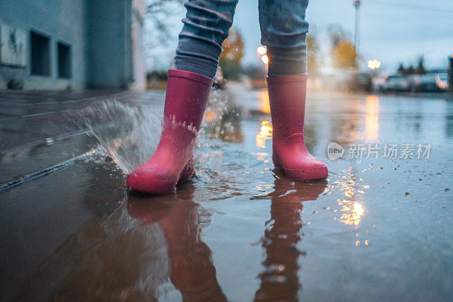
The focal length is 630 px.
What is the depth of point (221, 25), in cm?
116.0
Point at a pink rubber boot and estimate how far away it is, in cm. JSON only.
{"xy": [174, 135], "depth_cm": 112.8}
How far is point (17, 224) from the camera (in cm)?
93.0
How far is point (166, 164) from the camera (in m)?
1.11
